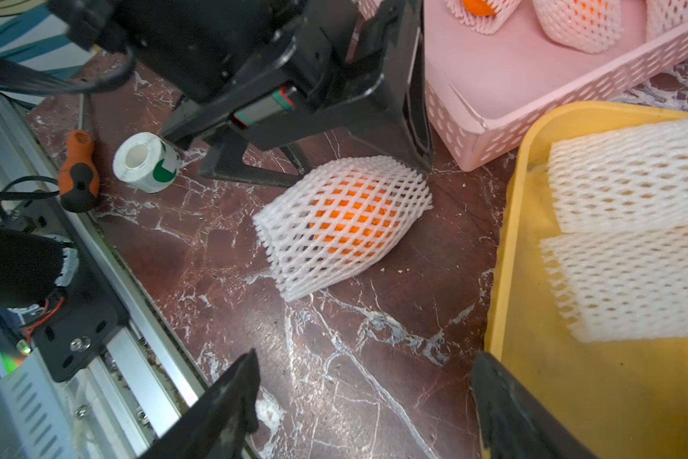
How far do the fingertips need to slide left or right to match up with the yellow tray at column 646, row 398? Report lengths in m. 0.189 m to the right.
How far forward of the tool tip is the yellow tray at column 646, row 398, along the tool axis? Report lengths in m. 0.051 m.
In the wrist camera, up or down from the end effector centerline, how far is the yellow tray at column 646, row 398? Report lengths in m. 0.100 m down.
